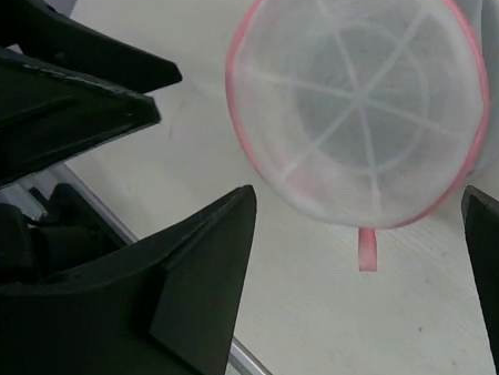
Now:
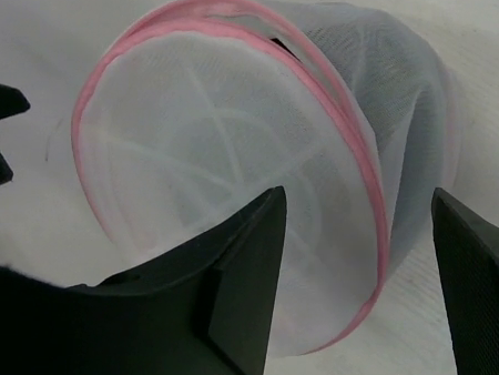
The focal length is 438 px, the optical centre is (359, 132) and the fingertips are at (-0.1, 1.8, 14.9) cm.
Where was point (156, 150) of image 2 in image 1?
[289, 76]
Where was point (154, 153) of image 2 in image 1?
[287, 80]
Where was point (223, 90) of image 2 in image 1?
[344, 5]
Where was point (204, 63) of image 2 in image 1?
out of view
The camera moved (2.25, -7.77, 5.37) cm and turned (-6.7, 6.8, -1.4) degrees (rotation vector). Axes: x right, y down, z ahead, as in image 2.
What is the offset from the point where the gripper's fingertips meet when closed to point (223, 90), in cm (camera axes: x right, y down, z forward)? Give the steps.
Match in image 1: (344, 5)
Lens distortion: small
With the camera's turn undone = (344, 5) rotated by (6.7, -6.8, 1.4) degrees = (294, -56)
Disparity in y = -56 - 90 = -146 px
Pixels from centre = -56 - 132 = -188 px
Depth = (focal length * move down - pixels from centre * move ahead) / disparity = (438 * (-7.77) - (-188) * 5.37) / (-146) = (-3403.26 - (-1009.56)) / (-146) = -2393.7 / (-146) = 16.4 cm
Right of the camera = (x - centre x) * depth / focal length = (223 - 359) * 16.4 / 438 = -5.1 cm
Down from the camera = (y - centre y) * depth / focal length = (90 - 132) * 16.4 / 438 = -1.6 cm
Offset = (right, down, depth) - fingertips = (-5.1, -1.6, 16.4) - (-0.1, 1.8, 14.9) = (-5.0, -3.4, 1.5) cm
Between the fingers? no
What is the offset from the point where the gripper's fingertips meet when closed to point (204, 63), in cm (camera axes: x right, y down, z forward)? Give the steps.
Match in image 1: out of view, so can't triangulate
Depth by eye ≈ 16.4 cm
Right of the camera = (x - centre x) * depth / focal length = (204 - 359) * 16.4 / 438 = -5.8 cm
Down from the camera = (y - centre y) * depth / focal length = (63 - 132) * 16.4 / 438 = -2.6 cm
Offset = (right, down, depth) - fingertips = (-5.8, -2.6, 16.4) - (-0.1, 1.8, 14.9) = (-5.7, -4.4, 1.5) cm
Between the fingers? no
